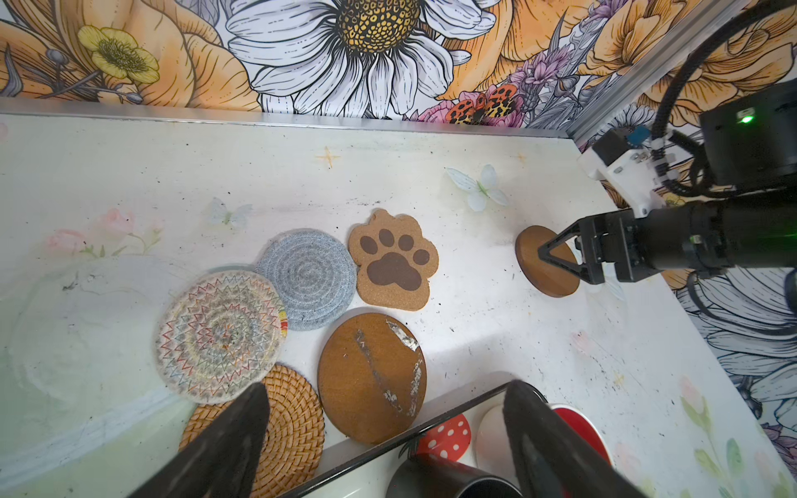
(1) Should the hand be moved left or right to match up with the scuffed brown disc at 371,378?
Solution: Going by the photo, left.
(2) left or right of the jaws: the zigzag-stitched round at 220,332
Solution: left
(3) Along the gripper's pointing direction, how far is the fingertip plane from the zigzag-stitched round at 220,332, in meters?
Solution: Around 0.130 meters forward.
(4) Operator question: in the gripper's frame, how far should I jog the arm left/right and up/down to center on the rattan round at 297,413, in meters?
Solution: To line the gripper up with the rattan round at 297,413 in its own frame, it should move 0.078 meters to the left and 0.152 meters down.
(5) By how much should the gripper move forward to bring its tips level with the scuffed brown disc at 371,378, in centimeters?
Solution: It's 12.8 centimeters.
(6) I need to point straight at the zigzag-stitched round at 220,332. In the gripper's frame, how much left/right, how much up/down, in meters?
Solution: The gripper should go 0.148 meters to the left and 0.094 meters down.
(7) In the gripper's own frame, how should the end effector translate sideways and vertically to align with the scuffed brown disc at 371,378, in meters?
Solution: The alignment correction needed for the scuffed brown disc at 371,378 in the gripper's own frame is 0.015 meters to the left and 0.149 meters down.
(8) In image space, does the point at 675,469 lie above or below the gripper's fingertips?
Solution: In the picture, the point at 675,469 is below the gripper's fingertips.
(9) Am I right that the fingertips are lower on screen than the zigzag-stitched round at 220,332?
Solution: Yes.
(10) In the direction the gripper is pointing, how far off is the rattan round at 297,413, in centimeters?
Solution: Roughly 9.6 centimeters ahead of the tips.
